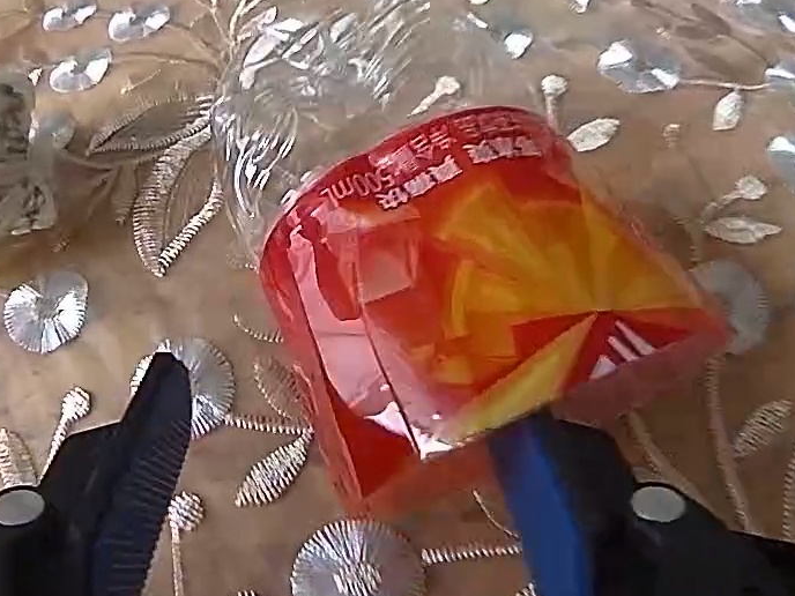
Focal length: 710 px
The red-orange wrapper is roughly 6 cm across.
The red-orange wrapper sits 10 cm from the camera.
